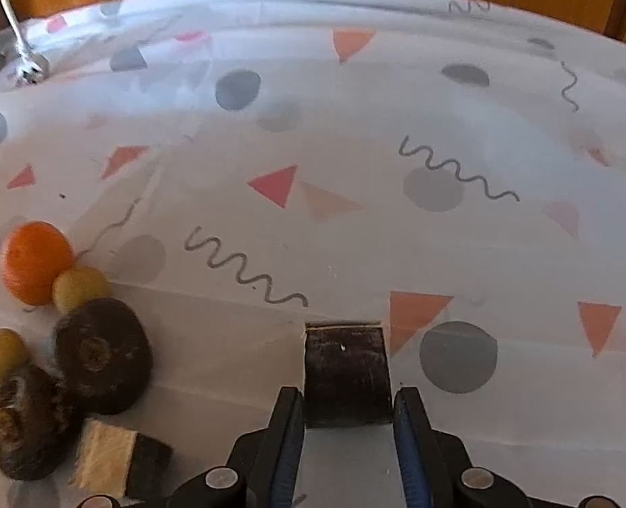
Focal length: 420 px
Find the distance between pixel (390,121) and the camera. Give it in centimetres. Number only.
22.3
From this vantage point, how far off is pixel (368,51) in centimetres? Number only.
22.6
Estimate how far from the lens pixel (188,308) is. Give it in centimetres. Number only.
17.1
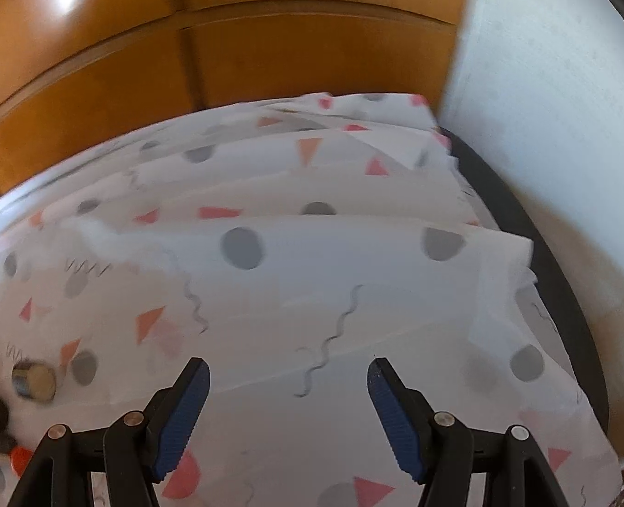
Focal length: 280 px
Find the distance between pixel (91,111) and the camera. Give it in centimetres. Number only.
25.0
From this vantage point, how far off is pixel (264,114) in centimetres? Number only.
32.3
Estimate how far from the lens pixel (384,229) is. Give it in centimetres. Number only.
18.0
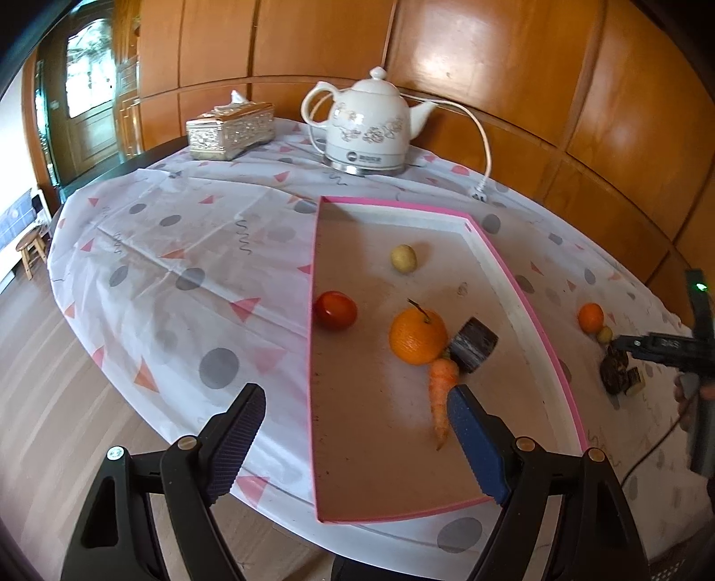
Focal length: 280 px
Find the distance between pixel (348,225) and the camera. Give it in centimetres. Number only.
29.9
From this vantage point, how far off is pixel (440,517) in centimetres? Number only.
13.1
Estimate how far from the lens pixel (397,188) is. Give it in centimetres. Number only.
37.1
